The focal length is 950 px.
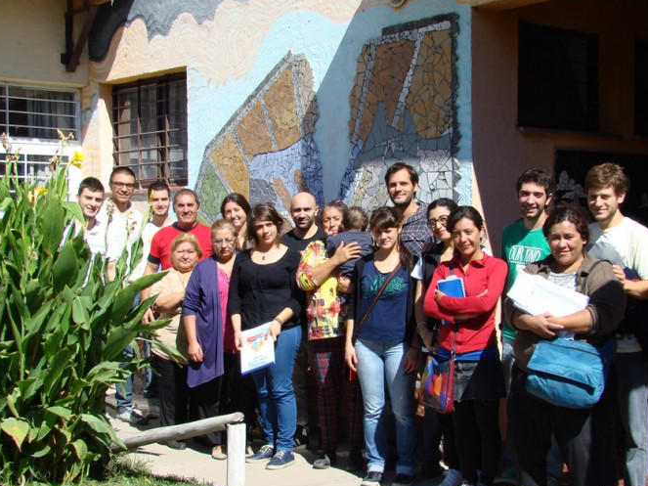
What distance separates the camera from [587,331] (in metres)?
4.84

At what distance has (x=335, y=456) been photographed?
714 centimetres

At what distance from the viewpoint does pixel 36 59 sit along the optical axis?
1204 cm

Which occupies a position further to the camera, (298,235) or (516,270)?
(298,235)

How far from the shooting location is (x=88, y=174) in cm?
1211

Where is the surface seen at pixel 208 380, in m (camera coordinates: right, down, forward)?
(-0.92, 1.10, 7.56)

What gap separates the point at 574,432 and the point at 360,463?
2481 mm

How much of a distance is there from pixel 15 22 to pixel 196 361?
6.36 metres

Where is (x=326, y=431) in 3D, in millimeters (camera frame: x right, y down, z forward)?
(22, 1406, 7051)

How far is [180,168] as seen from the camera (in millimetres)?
11196

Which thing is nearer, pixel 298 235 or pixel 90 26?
pixel 298 235

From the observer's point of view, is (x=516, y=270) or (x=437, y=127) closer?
(x=516, y=270)

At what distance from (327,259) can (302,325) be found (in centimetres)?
67

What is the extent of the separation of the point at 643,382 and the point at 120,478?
3500mm

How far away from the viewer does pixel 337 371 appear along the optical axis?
7.01 m

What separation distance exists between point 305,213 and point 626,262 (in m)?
2.59

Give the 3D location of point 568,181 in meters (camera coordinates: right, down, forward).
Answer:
(2.01, -0.51, 7.74)

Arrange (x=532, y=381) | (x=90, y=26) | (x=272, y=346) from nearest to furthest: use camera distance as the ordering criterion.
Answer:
(x=532, y=381)
(x=272, y=346)
(x=90, y=26)

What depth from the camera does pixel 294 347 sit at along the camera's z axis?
278 inches

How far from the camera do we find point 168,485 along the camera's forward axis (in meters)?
6.40

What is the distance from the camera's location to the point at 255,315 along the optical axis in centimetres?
710

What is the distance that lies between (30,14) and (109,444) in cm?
731

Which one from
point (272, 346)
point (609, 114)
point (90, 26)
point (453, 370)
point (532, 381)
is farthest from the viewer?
point (90, 26)
